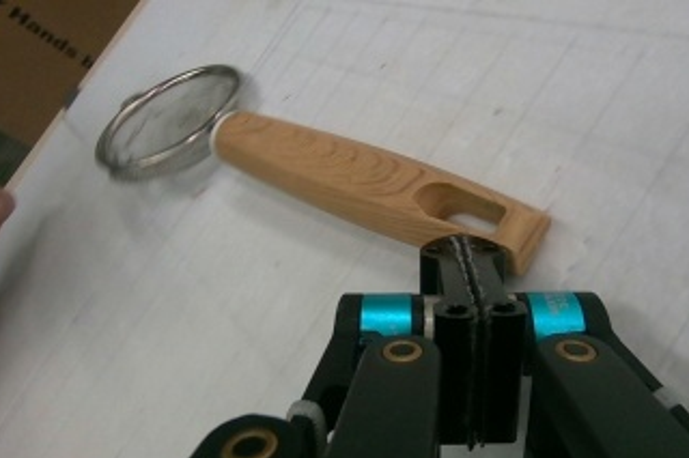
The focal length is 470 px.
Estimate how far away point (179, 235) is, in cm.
18.9
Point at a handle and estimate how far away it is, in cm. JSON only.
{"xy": [384, 190], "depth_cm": 10.4}
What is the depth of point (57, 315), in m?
0.219
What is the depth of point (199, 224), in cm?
18.5
